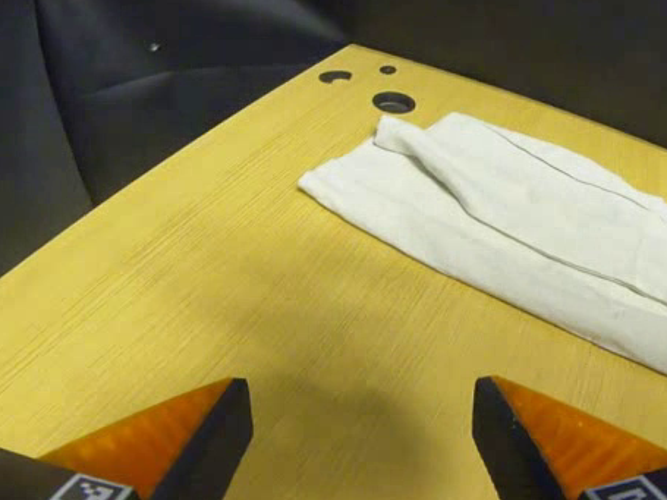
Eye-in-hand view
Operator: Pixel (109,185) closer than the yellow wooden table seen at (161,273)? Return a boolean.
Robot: False
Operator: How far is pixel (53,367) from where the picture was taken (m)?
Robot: About 0.294 m.
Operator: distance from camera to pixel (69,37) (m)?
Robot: About 0.570 m.
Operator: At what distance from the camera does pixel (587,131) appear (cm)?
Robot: About 54.1 cm.
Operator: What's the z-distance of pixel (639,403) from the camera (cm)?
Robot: About 28.8 cm.
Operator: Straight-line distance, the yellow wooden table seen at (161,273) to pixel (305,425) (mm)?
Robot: About 178 mm.
